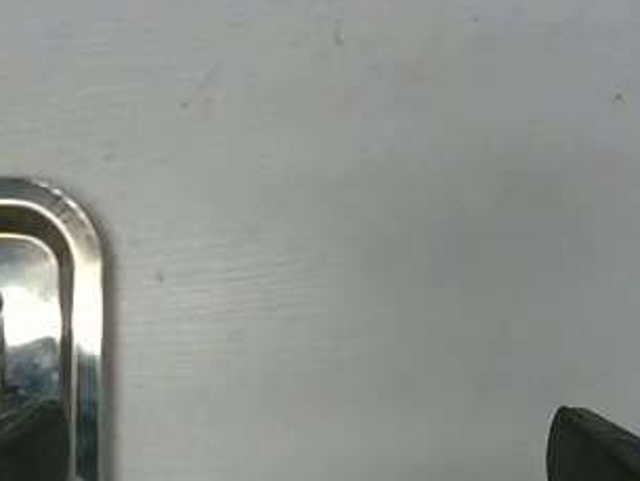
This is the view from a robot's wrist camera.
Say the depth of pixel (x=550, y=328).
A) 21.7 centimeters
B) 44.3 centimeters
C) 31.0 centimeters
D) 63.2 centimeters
C)
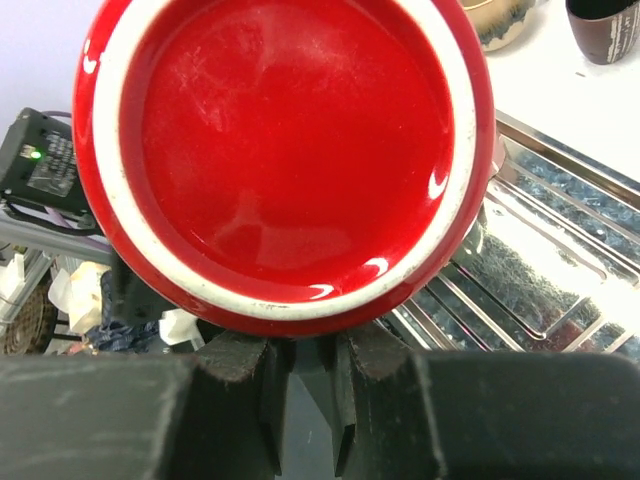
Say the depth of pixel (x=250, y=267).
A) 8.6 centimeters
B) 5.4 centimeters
A)
